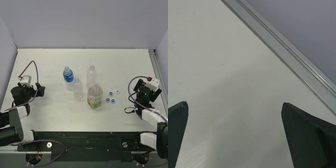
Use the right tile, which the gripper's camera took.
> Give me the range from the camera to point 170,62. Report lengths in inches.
Looks like 10.8 inches.
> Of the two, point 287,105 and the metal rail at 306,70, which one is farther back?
The metal rail at 306,70 is further away.
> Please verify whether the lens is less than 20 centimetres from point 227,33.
no
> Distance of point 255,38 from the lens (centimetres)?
It's 31.6 centimetres away.
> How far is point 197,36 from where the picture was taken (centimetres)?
It's 30.7 centimetres away.
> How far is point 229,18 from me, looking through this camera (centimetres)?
Roughly 33.4 centimetres.
